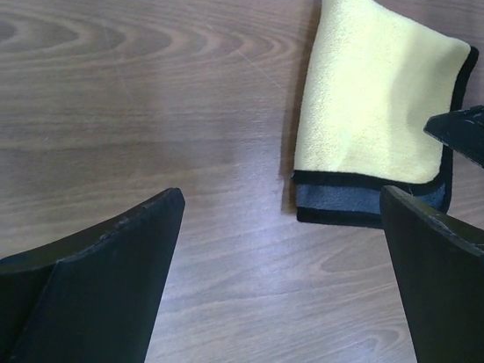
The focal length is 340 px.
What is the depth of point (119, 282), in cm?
9.2
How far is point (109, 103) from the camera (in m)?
0.19
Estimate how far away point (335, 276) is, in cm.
26.1
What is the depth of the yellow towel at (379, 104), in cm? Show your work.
Actual size ≈ 11.9 cm
Edges: (365, 174), (398, 15)
Apparent size = sqrt((398 - 365)^2 + (174 - 15)^2) = 162 px
Distance from the camera = focal length * actual size / apparent size = 340 * 11.9 / 162 = 25.0 cm
